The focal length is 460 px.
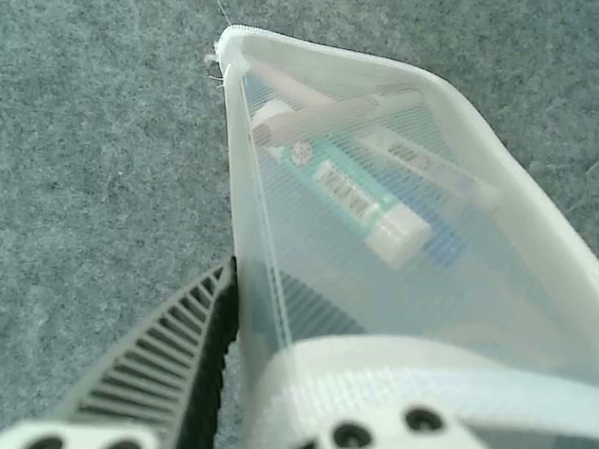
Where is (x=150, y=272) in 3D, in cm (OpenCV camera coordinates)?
(-7.5, 2.4, 23.3)

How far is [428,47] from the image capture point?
255 mm

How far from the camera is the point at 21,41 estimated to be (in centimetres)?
21.8

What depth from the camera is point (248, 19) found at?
23.7 centimetres

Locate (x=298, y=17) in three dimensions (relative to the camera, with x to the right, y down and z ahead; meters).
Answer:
(0.000, -0.108, 0.241)

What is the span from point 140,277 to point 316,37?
0.153 meters

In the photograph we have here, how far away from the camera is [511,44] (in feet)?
0.866

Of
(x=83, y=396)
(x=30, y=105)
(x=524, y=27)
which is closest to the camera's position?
(x=83, y=396)

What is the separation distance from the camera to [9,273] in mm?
222

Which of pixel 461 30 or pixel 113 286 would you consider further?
pixel 461 30

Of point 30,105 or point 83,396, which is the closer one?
point 83,396

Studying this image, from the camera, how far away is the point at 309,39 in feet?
0.794

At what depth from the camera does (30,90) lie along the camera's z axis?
0.721 feet

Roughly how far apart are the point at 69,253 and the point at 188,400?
17.2cm

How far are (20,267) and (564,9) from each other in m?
0.325

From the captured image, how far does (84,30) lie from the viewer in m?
0.223

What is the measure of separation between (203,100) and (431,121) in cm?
11.8
